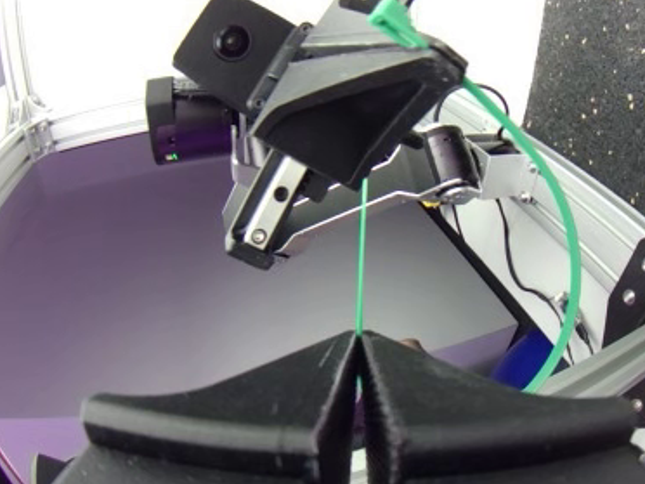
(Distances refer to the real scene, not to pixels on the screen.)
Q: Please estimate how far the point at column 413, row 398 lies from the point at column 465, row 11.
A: 2.0 feet
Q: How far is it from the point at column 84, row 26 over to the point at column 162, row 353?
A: 4.4 feet
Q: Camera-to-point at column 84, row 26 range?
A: 1.8 feet
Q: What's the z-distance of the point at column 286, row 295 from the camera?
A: 5.9 feet
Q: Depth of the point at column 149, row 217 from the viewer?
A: 7.4 feet
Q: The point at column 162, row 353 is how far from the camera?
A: 5.0 feet
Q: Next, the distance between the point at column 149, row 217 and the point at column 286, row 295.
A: 3.5 feet
